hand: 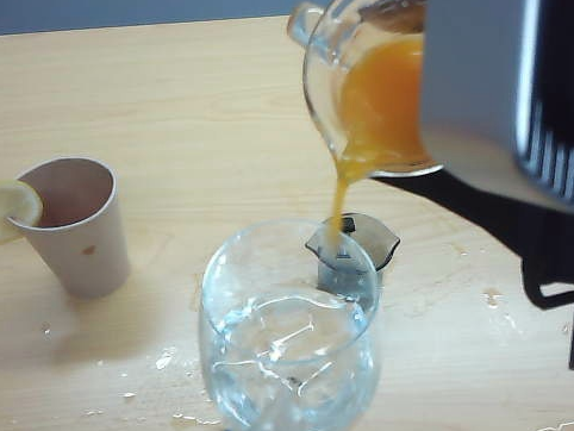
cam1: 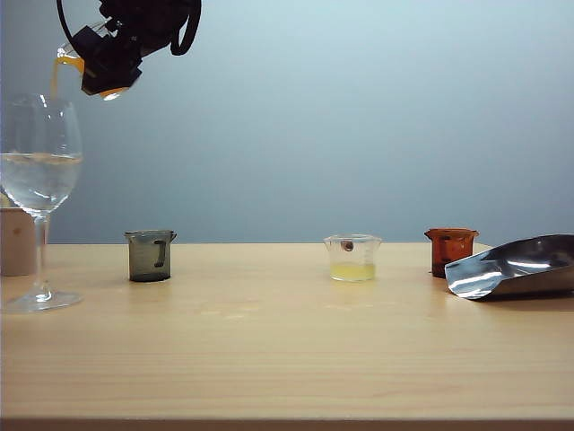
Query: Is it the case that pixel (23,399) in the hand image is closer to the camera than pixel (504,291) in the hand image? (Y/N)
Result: Y.
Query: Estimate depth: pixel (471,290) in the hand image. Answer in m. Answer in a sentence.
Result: The z-distance from the camera to pixel (471,290) in the hand image is 0.434 meters.
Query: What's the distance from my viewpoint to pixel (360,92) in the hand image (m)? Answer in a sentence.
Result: The z-distance from the camera to pixel (360,92) in the hand image is 0.173 meters.
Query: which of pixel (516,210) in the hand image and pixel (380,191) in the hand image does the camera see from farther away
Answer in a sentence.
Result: As for pixel (516,210) in the hand image and pixel (380,191) in the hand image, the farther away is pixel (380,191) in the hand image.
